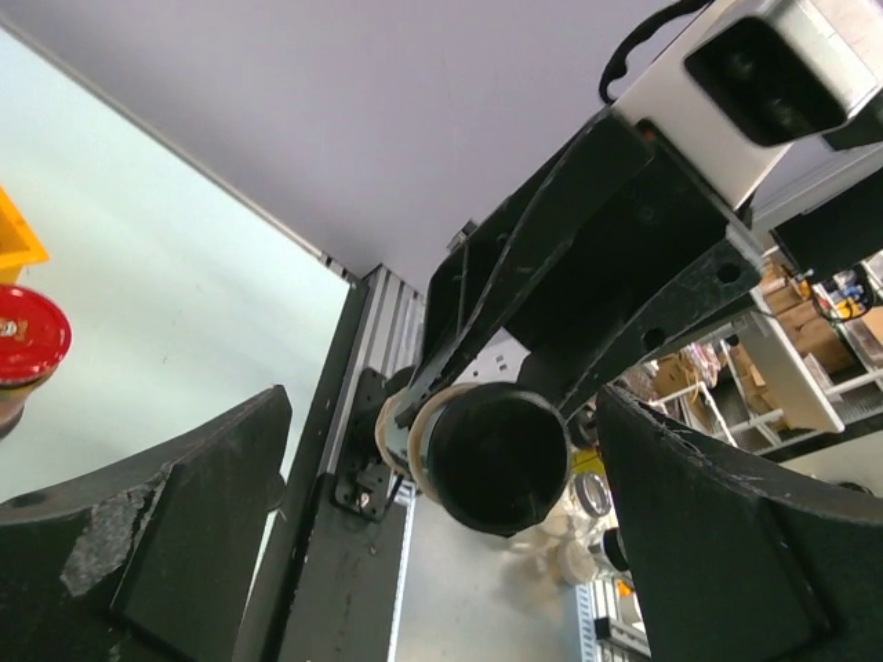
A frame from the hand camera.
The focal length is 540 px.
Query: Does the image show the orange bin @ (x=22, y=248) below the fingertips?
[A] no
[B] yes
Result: [A] no
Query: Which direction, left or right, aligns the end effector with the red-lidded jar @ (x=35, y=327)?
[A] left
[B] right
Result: [A] left
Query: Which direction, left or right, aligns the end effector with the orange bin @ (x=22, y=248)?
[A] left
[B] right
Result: [A] left
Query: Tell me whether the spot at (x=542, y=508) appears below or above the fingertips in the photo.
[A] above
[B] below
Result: [B] below
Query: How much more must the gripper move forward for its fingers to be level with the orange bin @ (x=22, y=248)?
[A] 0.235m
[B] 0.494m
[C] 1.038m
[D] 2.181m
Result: [A] 0.235m
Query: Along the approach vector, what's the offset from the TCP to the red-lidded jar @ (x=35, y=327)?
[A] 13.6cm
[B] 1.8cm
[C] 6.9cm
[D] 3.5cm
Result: [A] 13.6cm
